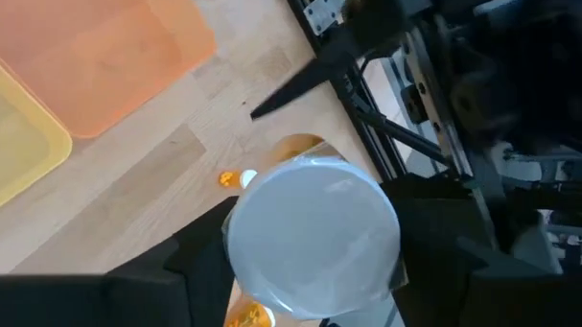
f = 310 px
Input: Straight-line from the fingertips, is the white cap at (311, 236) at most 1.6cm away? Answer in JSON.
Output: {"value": false}
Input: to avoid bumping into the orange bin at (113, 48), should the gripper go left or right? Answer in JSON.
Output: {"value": "right"}
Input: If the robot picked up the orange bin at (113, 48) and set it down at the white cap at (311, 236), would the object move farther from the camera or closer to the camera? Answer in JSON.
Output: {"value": "closer"}
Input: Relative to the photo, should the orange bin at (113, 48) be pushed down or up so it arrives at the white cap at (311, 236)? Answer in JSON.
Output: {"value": "down"}
